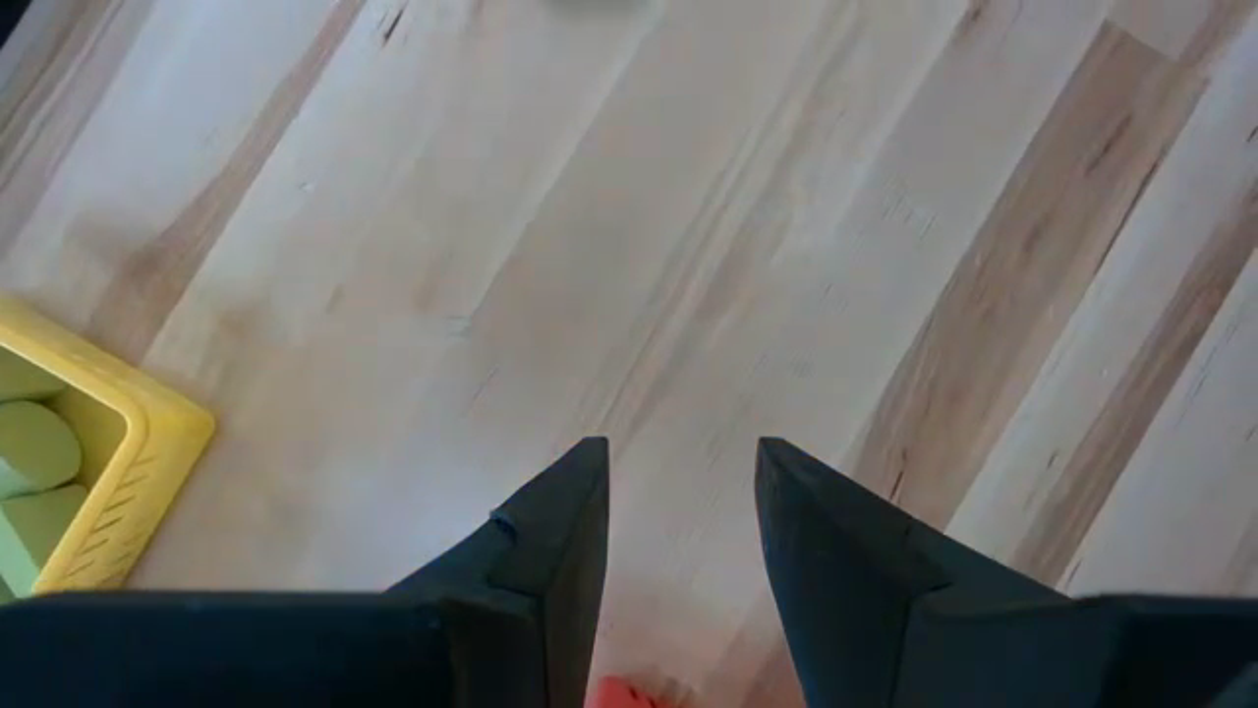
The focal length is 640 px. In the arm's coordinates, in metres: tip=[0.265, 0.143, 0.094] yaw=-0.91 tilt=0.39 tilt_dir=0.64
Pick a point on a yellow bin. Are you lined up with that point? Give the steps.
Yellow bin: at (142, 429)
Spot straight below the gripper: (661, 429)
Error right in the image ≈ -0.134 m
Error up in the image ≈ 0.003 m
Image right, in the arm's axes = (cos(yaw), sin(yaw)) = (cos(-0.91), sin(-0.91)) = (0.614, -0.790)
Image up, in the arm's axes = (-sin(yaw), cos(yaw)) = (0.790, 0.614)
Move = error right × image right + error up × image up = -0.134 × (0.614, -0.790) + 0.003 × (0.790, 0.614) = (-0.080, 0.108) m
Target = tip + move = (0.265, 0.143) + (-0.080, 0.108) = (0.185, 0.251) m
Length of the move = √((-0.080)² + 0.108²) = 0.134 m
Lined up (within 0.02 m)? 0.134 ≥ 0.02, so no
